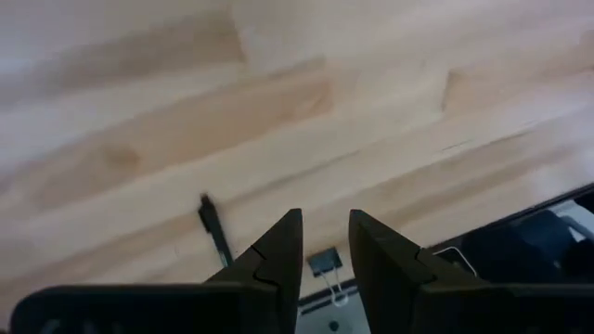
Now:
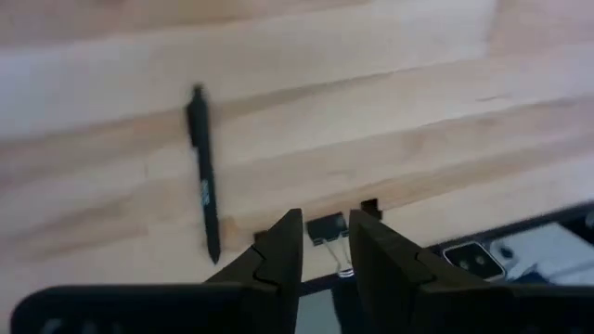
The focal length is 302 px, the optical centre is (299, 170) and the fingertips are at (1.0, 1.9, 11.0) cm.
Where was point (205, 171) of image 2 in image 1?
[220, 246]
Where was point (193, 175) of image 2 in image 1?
[212, 249]
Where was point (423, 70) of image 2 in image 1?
[388, 141]
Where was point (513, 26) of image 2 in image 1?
[464, 94]
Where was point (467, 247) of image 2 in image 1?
[446, 252]
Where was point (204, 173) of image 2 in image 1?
[220, 247]
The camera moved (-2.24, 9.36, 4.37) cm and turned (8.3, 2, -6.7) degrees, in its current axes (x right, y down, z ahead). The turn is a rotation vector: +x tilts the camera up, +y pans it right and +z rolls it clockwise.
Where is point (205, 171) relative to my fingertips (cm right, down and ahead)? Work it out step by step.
Match in image 1: (220, 246)
Lens distortion: small
With the camera's turn undone = (220, 246) rotated by (-8.3, -2, 6.7) degrees = (193, 284)
Disparity in y = 284 - 171 = 113 px
Pixels from centre = 284 - 170 = 114 px
Depth = (focal length * move down - pixels from centre * move ahead) / disparity = (302 * 9.36 - 114 * 4.37) / 113 = (2826.72 - 498.18) / 113 = 2328.54 / 113 = 20.6 cm
Right of the camera = (x - centre x) * depth / focal length = (205 - 299) * 20.6 / 302 = -6.4 cm
Down from the camera = (y - centre y) * depth / focal length = (171 - 170) * 20.6 / 302 = 0.1 cm
Offset = (right, down, depth) - fingertips = (-6.4, 0.1, 20.6) - (1.0, 1.9, 11.0) = (-7.4, -1.8, 9.6) cm
Would the fingertips close on that exact spot? no
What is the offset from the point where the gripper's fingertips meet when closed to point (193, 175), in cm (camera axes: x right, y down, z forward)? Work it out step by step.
Match in image 1: (212, 249)
Lens distortion: small
With the camera's turn undone = (212, 249) rotated by (-8.3, -2, 6.7) degrees = (184, 287)
Disparity in y = 287 - 175 = 112 px
Pixels from centre = 287 - 170 = 117 px
Depth = (focal length * move down - pixels from centre * move ahead) / disparity = (302 * 9.36 - 117 * 4.37) / 112 = (2826.72 - 511.29) / 112 = 2315.43 / 112 = 20.7 cm
Right of the camera = (x - centre x) * depth / focal length = (193 - 299) * 20.7 / 302 = -7.3 cm
Down from the camera = (y - centre y) * depth / focal length = (175 - 170) * 20.7 / 302 = 0.3 cm
Offset = (right, down, depth) - fingertips = (-7.3, 0.3, 20.7) - (1.0, 1.9, 11.0) = (-8.3, -1.6, 9.7) cm
Would the fingertips close on that exact spot? no
